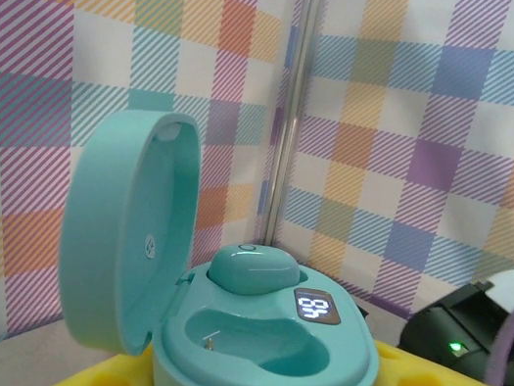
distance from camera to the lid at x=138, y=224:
8 centimetres.
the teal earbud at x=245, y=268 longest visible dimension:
2 centimetres.
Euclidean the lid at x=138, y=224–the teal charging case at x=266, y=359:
4 centimetres.
